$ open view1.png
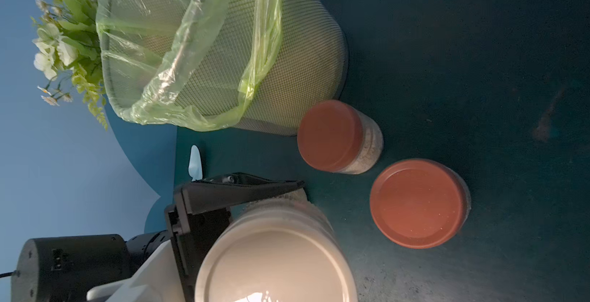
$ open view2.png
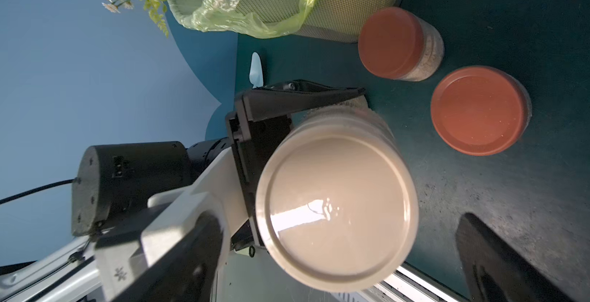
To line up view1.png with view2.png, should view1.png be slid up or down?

Up

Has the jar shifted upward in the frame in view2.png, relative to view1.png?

Yes

